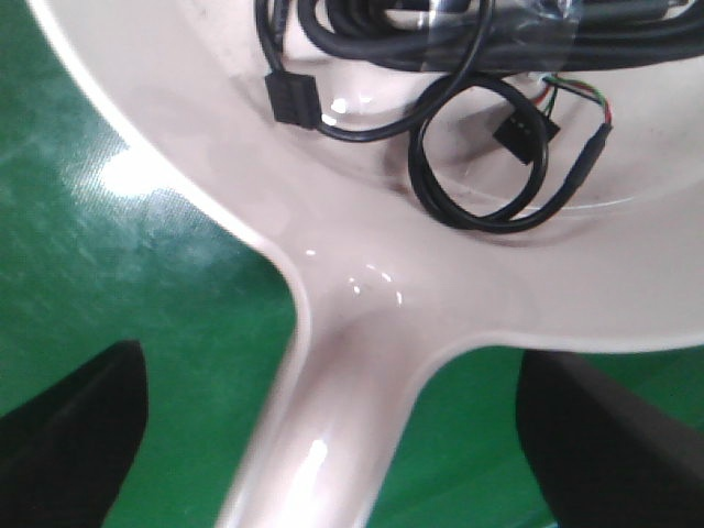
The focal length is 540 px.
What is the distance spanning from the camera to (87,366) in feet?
0.33

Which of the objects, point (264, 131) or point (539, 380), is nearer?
point (539, 380)

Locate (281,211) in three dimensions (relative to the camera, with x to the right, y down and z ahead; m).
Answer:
(-0.013, -0.007, 0.127)

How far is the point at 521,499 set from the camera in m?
0.21

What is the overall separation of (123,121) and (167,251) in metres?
0.09

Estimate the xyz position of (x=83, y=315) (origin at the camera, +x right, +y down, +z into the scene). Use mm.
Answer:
(-92, 27, 200)

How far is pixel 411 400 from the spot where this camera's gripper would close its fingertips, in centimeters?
1.7

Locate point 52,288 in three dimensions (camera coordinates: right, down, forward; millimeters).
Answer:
(-102, 17, 197)

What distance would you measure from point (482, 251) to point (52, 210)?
0.14 metres

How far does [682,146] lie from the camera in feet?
0.54

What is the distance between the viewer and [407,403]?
115mm

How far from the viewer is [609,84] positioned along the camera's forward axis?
160mm

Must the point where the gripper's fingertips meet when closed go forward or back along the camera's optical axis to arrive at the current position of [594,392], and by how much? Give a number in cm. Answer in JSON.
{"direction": "back", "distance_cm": 2.6}

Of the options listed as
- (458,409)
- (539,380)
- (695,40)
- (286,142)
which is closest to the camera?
(539,380)

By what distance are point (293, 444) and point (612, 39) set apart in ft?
0.40

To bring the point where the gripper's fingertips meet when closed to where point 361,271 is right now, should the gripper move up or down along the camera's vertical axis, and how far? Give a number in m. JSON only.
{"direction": "up", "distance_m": 0.023}

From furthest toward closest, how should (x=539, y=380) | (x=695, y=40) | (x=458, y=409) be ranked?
1. (x=458, y=409)
2. (x=695, y=40)
3. (x=539, y=380)

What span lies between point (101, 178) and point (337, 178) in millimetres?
81

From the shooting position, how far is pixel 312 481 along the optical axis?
12.1 centimetres

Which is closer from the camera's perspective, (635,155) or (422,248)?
(422,248)

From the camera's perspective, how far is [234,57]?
16.1 cm

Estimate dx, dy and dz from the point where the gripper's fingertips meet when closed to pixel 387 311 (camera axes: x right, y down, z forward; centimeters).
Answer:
(1.2, -1.4, 0.4)

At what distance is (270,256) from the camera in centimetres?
11.3

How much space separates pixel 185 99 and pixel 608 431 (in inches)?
4.45

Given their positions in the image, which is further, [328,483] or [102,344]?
[102,344]

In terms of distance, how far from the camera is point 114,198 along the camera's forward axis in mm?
185

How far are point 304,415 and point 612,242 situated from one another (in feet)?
0.31
